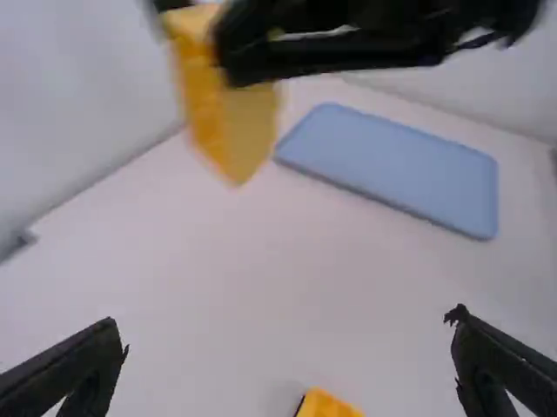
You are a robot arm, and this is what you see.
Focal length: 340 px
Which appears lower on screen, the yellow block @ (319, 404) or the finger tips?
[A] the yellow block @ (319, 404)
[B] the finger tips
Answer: A
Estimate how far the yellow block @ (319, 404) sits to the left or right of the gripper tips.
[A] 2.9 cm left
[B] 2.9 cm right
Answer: B
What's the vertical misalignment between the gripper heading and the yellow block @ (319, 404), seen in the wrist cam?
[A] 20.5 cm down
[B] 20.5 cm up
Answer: A
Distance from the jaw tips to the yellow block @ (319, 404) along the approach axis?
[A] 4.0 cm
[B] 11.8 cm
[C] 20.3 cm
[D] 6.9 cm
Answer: B
